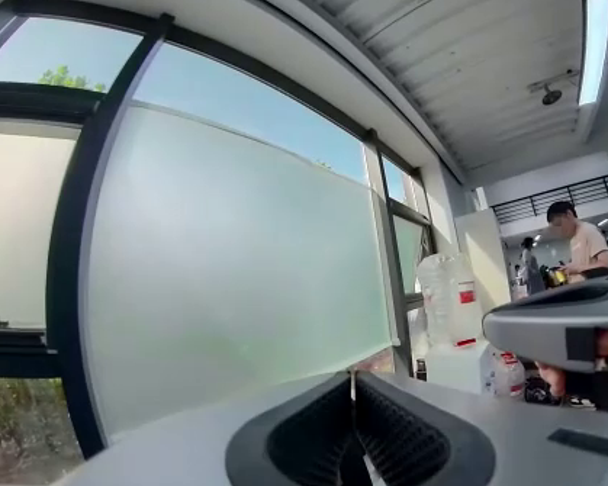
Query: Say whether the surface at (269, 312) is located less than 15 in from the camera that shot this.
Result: No
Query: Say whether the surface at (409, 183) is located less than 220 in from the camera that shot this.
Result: Yes
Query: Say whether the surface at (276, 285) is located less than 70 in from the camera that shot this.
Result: Yes
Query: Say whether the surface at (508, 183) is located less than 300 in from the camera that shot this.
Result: Yes
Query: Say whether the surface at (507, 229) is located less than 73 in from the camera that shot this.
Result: No
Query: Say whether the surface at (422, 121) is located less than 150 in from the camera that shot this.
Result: Yes
